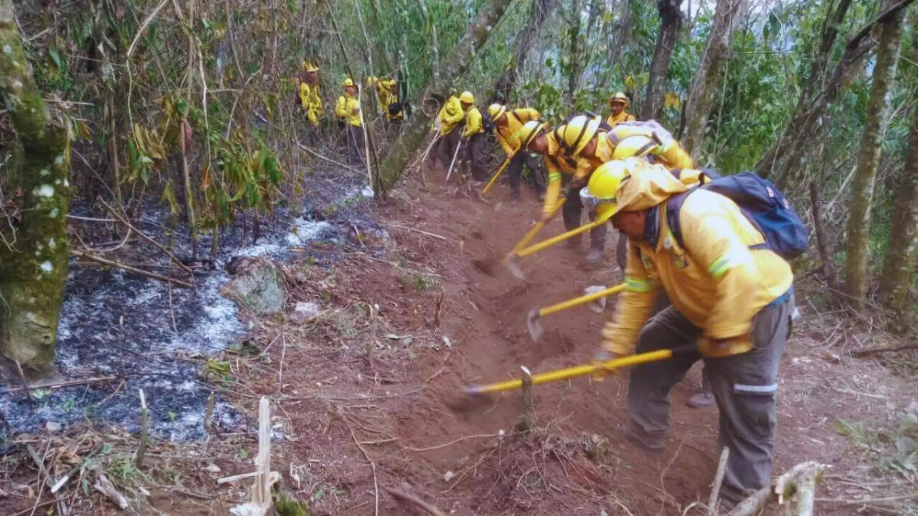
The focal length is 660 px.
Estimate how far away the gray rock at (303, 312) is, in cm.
503.1
